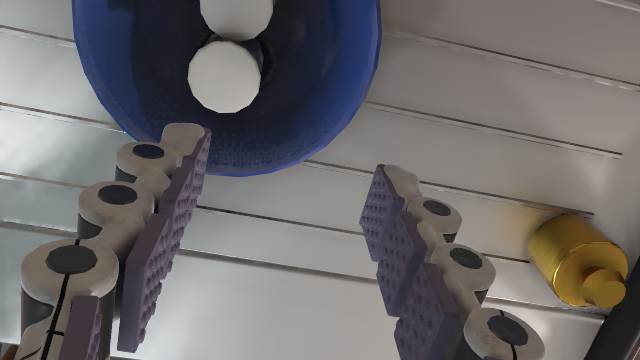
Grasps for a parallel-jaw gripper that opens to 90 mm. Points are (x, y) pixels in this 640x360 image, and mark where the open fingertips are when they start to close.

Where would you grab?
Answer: [[532, 296], [623, 223]]

